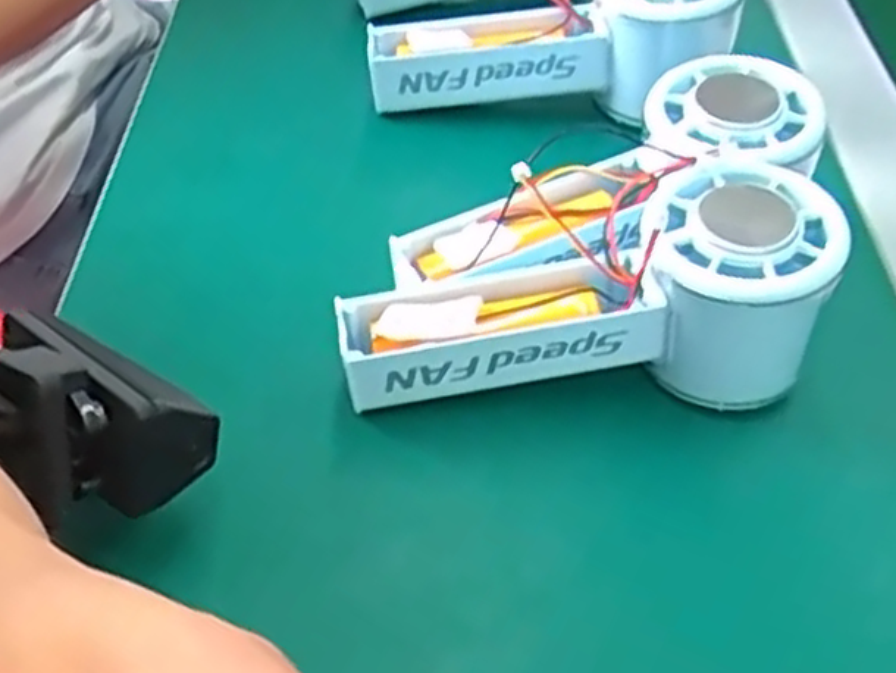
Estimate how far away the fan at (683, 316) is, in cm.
30.5
